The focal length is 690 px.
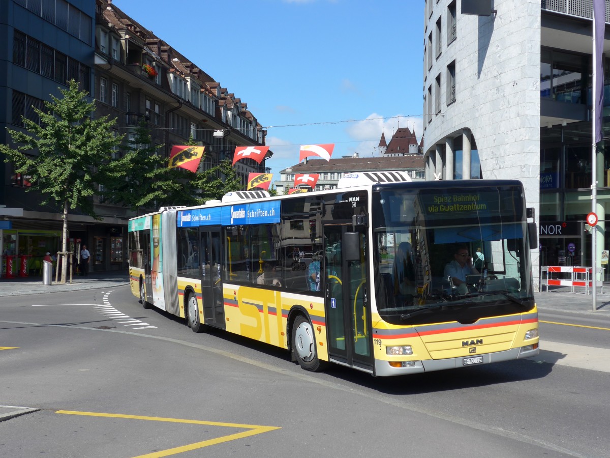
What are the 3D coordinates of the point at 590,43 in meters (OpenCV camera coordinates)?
(11.97, -7.77, 28.91)

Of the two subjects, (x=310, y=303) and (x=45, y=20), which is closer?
(x=310, y=303)

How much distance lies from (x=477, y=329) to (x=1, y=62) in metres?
33.4

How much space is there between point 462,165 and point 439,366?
25.0m

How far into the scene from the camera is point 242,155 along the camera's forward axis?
105 ft

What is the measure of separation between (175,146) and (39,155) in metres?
6.56

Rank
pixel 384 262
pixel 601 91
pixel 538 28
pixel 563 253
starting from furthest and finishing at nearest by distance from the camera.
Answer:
pixel 563 253 > pixel 538 28 > pixel 601 91 > pixel 384 262

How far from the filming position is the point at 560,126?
3080cm

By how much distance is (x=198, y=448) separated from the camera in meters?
5.82

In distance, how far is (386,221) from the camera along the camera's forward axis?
8086mm

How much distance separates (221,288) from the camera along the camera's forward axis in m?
13.0

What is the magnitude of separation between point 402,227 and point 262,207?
12.2 ft

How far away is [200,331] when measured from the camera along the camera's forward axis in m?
14.6

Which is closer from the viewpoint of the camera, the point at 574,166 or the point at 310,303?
the point at 310,303

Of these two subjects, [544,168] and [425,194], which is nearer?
[425,194]

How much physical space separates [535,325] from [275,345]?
4.34 metres

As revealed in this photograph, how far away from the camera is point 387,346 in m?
7.89

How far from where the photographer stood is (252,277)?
11516mm

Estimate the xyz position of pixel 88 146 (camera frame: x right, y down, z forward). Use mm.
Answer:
(-10237, -3910, 32625)

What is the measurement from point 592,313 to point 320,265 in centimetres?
1267

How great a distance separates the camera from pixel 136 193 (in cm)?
4119

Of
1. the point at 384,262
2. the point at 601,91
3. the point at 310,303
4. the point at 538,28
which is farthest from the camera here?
the point at 538,28

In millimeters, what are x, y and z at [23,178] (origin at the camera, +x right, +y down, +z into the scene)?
(-15013, -2672, 36781)
